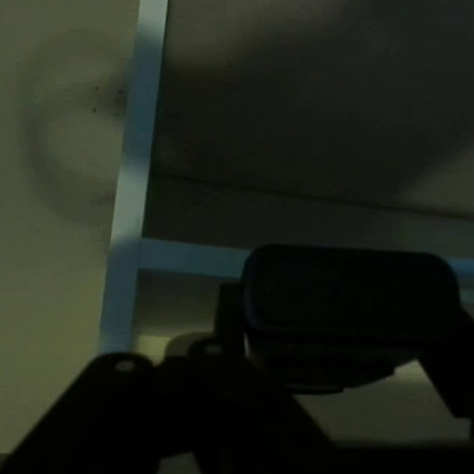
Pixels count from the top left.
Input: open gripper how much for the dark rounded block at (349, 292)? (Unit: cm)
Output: The real-world width of the dark rounded block at (349, 292) is close to 2.2 centimetres.
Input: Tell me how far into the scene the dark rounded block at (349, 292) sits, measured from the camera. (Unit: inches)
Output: Measured from the camera, the dark rounded block at (349, 292) is 5.1 inches away.
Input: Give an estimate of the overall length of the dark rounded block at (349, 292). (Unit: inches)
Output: The physical length of the dark rounded block at (349, 292) comes to roughly 2.0 inches.
